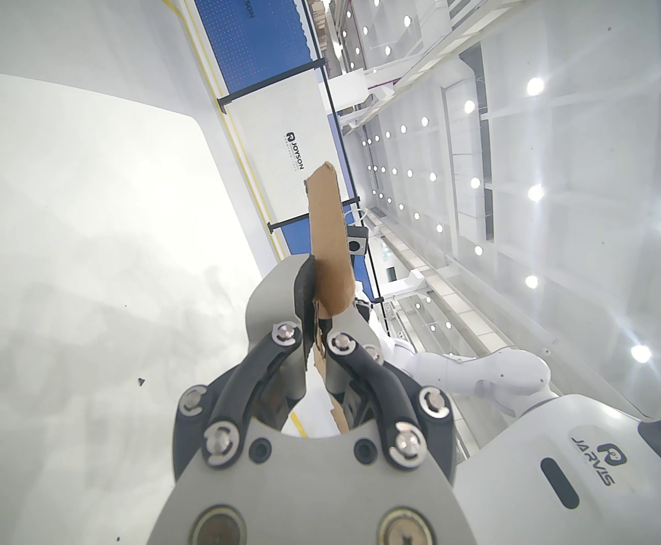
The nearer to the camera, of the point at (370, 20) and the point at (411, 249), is the point at (370, 20).
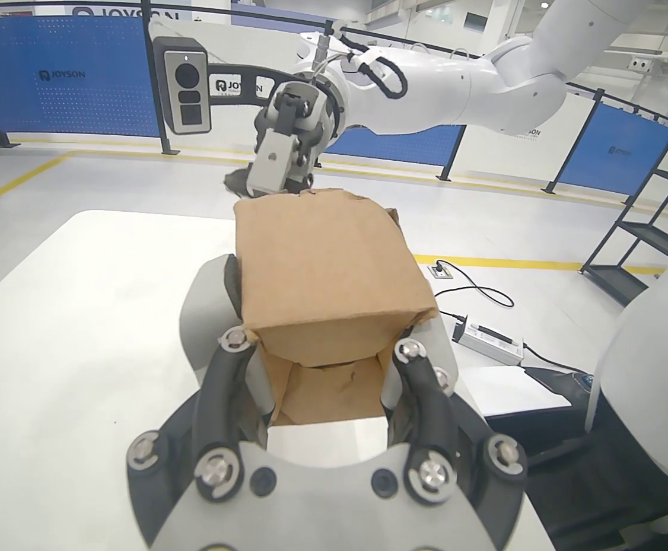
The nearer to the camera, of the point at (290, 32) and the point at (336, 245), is the point at (336, 245).
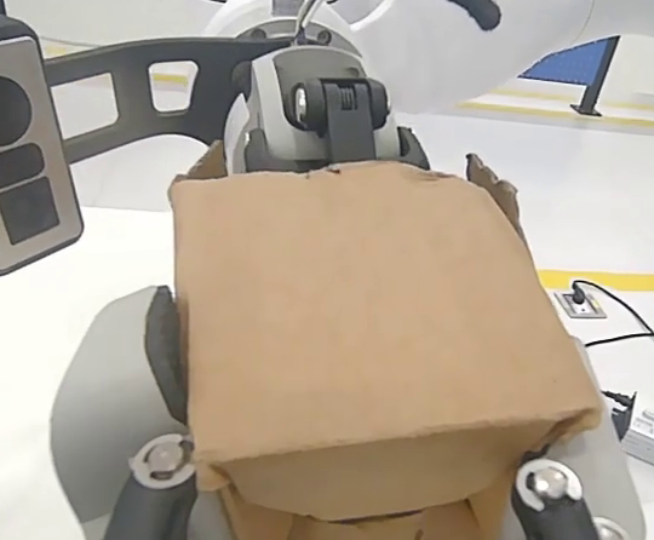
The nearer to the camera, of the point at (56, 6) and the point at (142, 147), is the point at (142, 147).
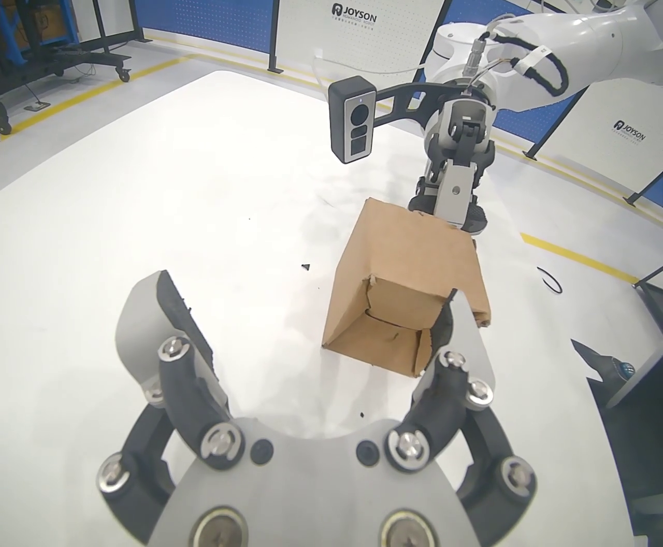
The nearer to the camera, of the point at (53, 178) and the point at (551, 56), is the point at (551, 56).
